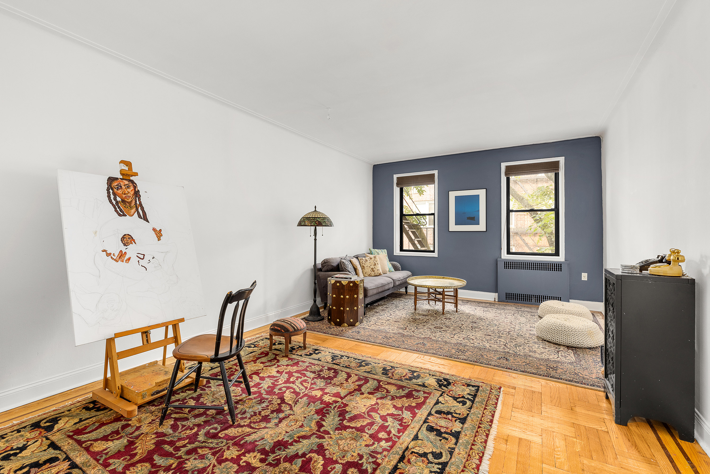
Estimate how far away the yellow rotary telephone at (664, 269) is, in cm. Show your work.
Opposite edges: (648, 269), (682, 269)
Physical size across the line of sight ≈ 21.0 cm
Size in pixels = 682 - 648 = 34 px
Focal length ≈ 320 px
Depth = focal length · physical size / size in pixels = 320 · 21.0 / 34 = 197.6 cm
